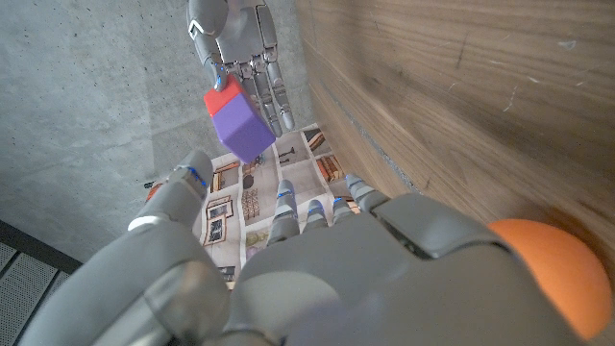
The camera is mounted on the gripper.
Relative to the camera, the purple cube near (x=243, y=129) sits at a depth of 19.2 cm.
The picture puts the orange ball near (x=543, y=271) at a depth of 13.0 cm.
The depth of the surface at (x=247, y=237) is 67.5 cm.
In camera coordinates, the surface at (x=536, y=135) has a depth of 15.5 cm.
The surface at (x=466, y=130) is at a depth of 21.2 cm.
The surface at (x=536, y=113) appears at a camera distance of 15.2 cm.
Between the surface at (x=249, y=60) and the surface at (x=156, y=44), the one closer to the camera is the surface at (x=249, y=60).
